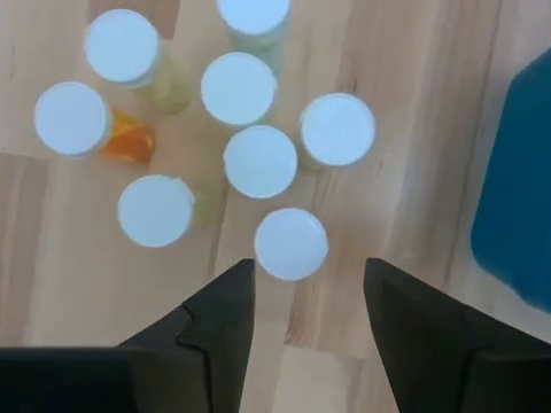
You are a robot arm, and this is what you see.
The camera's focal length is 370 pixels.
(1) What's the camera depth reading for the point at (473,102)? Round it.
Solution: about 8 inches
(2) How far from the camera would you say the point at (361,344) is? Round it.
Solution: about 8 inches
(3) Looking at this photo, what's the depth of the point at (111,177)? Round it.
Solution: about 8 inches
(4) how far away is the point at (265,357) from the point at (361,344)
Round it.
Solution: about 2 inches
